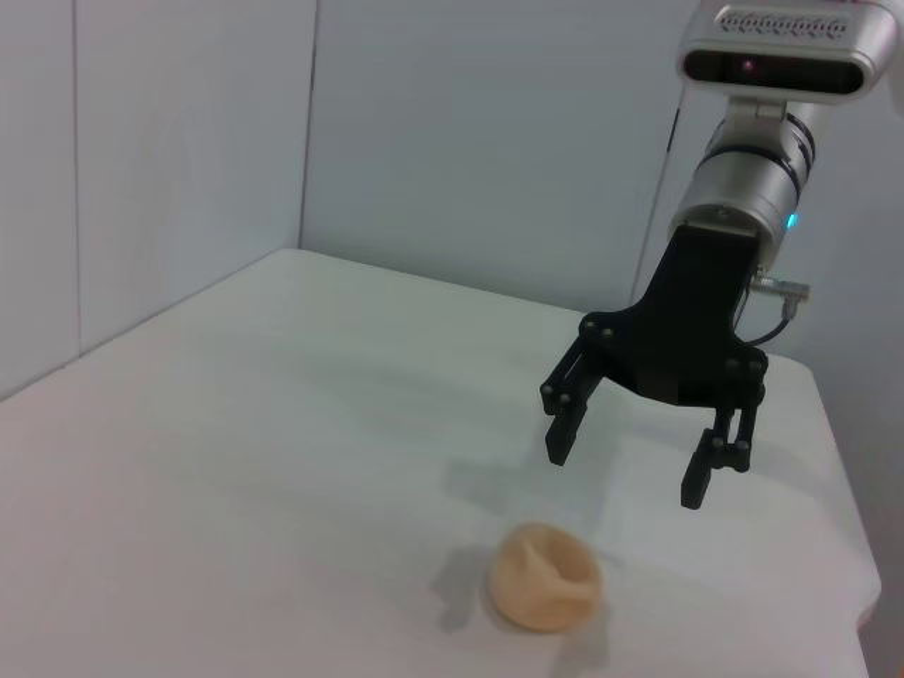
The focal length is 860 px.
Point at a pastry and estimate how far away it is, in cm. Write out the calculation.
Pixel: (547, 577)
Opposite edges: (492, 557), (600, 604)
Span in pixels = √((600 - 492)² + (604 - 557)²) = 118 px
Physical span ≈ 6.2 cm
Depth = focal length · physical span / span in pixels = 860 · 6.2 / 118 = 45.2 cm
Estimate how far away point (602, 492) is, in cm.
60.6
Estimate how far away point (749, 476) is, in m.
0.665
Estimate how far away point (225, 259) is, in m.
0.862
